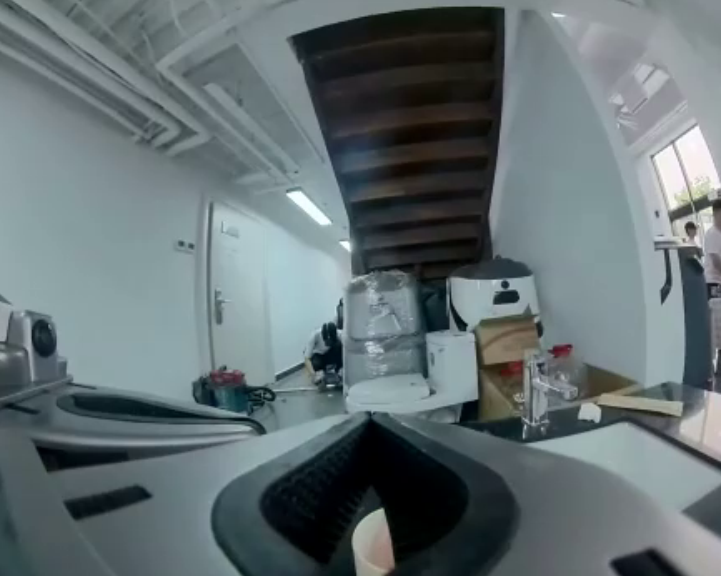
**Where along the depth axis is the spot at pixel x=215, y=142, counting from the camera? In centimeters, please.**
roughly 208.2 cm

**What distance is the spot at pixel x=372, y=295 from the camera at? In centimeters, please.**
roughly 168.7 cm

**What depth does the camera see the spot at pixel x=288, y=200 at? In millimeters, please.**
roughly 3690 mm

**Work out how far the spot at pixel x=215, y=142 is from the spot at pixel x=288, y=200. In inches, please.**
roughly 64.6 in

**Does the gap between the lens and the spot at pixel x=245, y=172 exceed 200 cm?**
yes

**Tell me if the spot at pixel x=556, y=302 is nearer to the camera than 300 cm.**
yes

